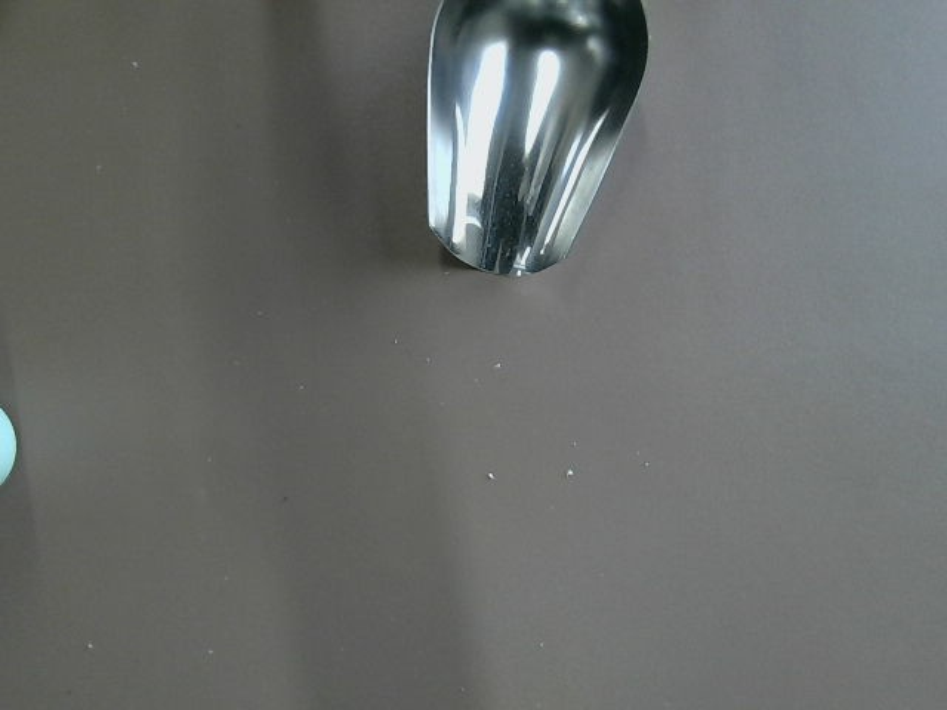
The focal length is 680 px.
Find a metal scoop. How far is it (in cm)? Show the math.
Location: (534, 80)
Edges: (428, 137), (619, 137)
Span in the image = 619 - 428 = 191 px
Actual span ≈ 8.6 cm
Depth = focal length × actual span / span in the image = 680 × 8.6 / 191 = 30.6 cm
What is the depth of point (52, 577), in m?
0.359
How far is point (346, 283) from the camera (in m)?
0.347
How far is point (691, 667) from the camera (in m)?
0.336
